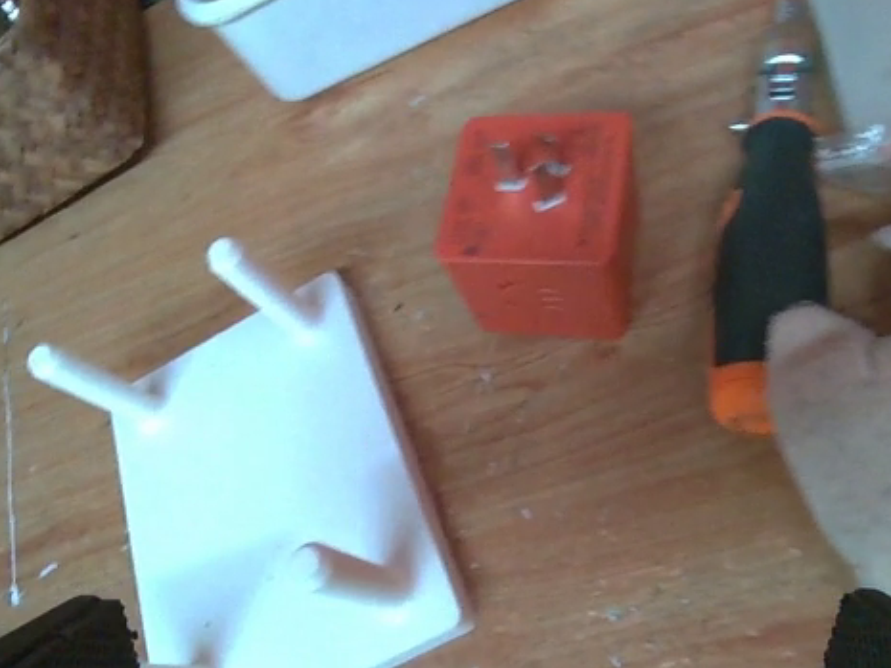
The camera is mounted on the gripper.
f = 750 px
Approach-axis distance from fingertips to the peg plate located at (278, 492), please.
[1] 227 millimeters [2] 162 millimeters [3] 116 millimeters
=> [2]
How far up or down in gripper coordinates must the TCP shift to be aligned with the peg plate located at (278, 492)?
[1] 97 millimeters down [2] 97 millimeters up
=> [1]
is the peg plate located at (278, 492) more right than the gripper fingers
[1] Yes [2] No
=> [2]
